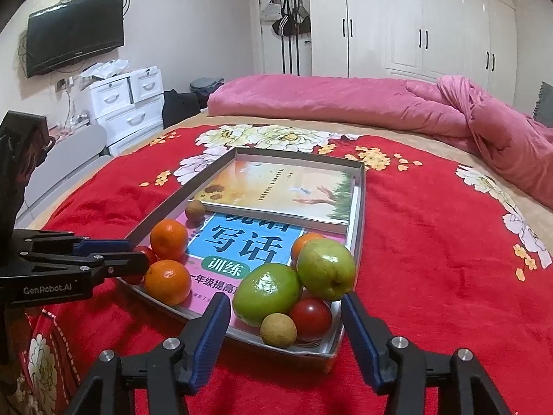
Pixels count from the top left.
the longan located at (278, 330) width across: 2.3 centimeters
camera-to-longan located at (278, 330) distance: 13.6 centimeters
